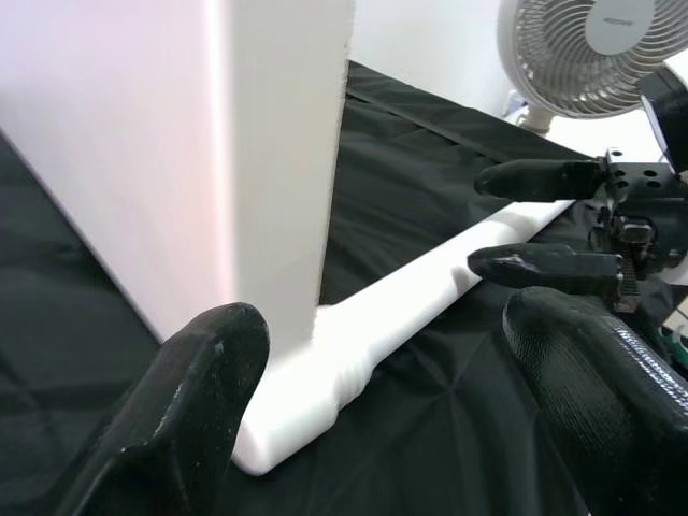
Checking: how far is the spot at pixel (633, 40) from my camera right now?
~0.531 m
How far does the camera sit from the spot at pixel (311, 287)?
~0.159 m
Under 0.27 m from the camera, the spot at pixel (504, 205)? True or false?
false
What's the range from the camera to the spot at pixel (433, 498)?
~0.186 m
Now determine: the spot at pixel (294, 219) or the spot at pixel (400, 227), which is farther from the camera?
the spot at pixel (400, 227)
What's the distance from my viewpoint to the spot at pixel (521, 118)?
~0.732 m
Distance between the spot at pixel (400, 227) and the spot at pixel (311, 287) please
~0.187 m
